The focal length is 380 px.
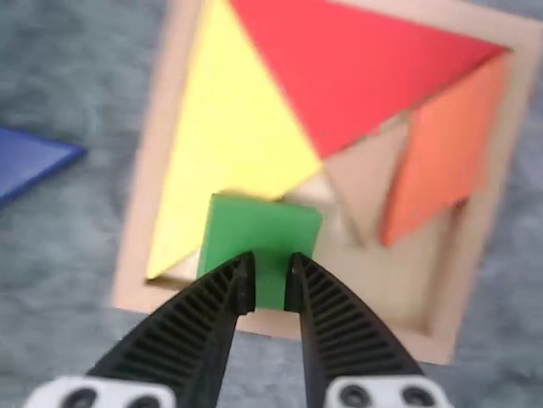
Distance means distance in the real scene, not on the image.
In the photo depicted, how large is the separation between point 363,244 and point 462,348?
0.060m

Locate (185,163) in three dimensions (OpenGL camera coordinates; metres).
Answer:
(-0.029, 0.013, -0.134)

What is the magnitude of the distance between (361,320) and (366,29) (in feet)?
0.315

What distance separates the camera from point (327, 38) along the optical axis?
13.2cm

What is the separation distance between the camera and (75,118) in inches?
5.44

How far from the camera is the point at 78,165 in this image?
0.138 meters

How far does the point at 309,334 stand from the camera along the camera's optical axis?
9.3cm

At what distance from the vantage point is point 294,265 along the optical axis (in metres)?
0.119

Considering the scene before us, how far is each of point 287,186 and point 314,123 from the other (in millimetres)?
24

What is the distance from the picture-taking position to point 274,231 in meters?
0.133

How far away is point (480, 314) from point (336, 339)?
0.298 feet

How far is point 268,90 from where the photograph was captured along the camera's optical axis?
0.133 metres

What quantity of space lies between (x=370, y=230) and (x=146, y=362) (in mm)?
90

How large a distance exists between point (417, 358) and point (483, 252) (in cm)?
4.7

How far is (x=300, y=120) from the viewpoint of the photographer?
13.4 centimetres

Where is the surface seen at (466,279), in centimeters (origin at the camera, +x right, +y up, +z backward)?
(7.3, -2.9, -14.2)

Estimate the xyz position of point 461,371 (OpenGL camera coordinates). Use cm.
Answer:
(7.6, -6.7, -15.2)

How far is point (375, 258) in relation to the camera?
5.59 inches
